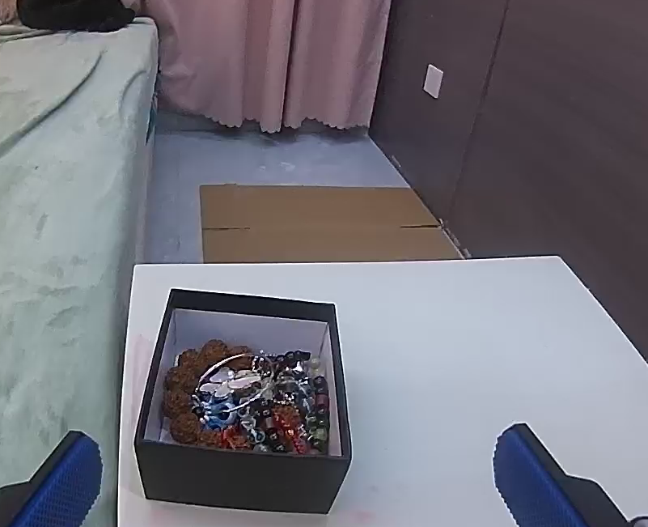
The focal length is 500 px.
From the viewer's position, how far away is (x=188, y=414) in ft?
0.881

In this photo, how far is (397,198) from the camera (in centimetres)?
157.2

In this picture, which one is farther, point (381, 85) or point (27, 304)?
point (381, 85)

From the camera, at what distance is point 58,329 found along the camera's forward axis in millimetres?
339

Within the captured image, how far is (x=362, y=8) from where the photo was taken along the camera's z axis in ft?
5.114

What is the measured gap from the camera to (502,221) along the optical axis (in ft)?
3.849

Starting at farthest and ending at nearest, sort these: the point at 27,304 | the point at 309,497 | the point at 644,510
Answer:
the point at 27,304
the point at 644,510
the point at 309,497

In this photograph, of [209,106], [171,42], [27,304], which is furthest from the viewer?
[209,106]

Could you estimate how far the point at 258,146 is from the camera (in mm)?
1764

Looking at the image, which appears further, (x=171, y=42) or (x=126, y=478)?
(x=171, y=42)

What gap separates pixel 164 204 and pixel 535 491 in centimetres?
139.1

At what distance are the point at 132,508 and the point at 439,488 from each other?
0.608ft

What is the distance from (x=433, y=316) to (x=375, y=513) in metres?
0.197

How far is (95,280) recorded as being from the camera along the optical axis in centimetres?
39.7

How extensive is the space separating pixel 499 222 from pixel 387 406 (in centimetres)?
96.4

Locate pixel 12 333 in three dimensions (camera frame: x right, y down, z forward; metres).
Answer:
(-0.236, 0.051, 0.322)

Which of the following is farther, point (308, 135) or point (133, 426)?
point (308, 135)

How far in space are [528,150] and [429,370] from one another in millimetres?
866

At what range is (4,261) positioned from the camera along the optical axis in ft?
1.272

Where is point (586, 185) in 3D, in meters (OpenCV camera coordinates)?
(0.528, -0.160, 0.890)

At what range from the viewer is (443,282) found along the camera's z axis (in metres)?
0.461

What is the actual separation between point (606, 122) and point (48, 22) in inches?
57.58

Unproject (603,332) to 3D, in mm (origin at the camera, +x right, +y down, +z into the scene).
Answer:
(274, 64, 428)
